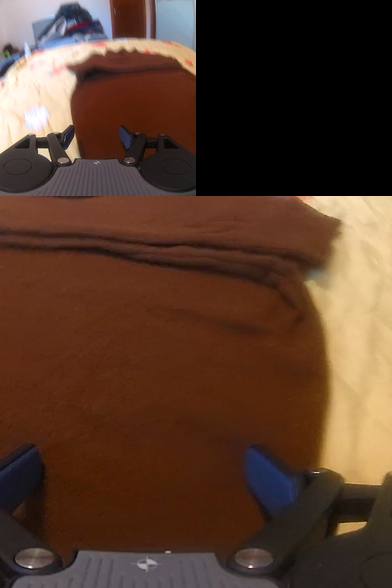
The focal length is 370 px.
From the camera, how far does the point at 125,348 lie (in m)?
0.194

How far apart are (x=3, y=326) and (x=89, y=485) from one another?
11.8 centimetres

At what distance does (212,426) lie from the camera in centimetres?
16.9

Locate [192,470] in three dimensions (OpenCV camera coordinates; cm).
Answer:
(-0.1, 3.3, 15.5)

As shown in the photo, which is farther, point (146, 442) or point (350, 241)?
point (350, 241)

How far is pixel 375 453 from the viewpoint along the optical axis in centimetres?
16.5

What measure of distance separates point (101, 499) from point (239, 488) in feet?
0.187

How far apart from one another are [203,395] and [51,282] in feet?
0.441

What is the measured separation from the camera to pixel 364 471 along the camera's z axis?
16.0cm

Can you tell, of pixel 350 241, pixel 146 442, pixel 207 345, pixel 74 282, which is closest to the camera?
pixel 146 442

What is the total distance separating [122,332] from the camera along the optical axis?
20.1 centimetres

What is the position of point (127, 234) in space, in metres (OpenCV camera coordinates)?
(-0.049, -0.117, 0.255)

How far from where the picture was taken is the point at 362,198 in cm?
37.9

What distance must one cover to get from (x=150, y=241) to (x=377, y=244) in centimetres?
21.3

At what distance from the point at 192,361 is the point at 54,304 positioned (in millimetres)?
96

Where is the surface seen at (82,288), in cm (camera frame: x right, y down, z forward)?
(-7.2, -6.7, 22.5)

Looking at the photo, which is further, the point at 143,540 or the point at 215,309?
the point at 215,309

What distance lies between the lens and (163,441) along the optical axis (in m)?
0.162

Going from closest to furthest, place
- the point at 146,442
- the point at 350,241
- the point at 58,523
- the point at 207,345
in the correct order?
the point at 58,523 < the point at 146,442 < the point at 207,345 < the point at 350,241

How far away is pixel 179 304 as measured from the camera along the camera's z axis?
0.220 metres

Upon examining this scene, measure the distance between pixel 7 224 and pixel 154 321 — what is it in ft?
0.584

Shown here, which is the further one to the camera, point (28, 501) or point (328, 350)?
point (328, 350)

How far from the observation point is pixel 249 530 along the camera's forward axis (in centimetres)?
14.0
